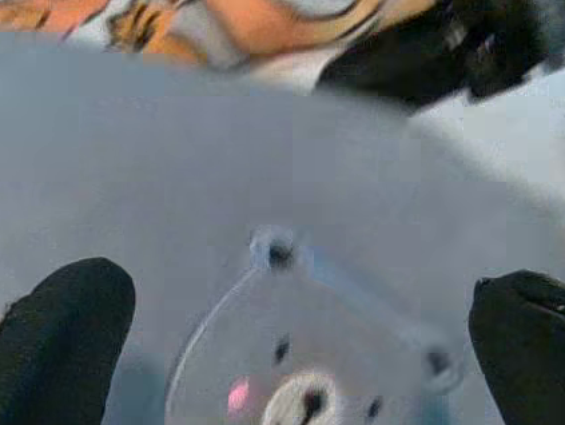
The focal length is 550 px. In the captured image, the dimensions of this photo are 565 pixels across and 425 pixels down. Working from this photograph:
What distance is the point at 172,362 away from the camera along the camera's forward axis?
0.455 ft

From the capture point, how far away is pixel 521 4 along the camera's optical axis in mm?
233

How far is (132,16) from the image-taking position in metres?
0.517

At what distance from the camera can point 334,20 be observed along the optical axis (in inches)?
20.31

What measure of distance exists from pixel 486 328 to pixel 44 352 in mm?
74

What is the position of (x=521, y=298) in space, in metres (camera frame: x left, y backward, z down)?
(-0.038, -0.089, 0.014)

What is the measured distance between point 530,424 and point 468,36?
19.5cm

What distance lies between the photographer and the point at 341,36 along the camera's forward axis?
525 millimetres

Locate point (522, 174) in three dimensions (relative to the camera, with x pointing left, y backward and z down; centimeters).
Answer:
(-17.4, -40.9, -2.7)

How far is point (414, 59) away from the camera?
247mm

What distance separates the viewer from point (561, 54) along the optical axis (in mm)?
243

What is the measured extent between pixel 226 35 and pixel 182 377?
1.304 feet

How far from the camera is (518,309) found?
0.089 metres

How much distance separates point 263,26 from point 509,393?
450mm

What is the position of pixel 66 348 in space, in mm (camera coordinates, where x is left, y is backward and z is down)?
(29, -71, 18)

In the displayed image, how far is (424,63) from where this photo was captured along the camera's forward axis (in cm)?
24.6
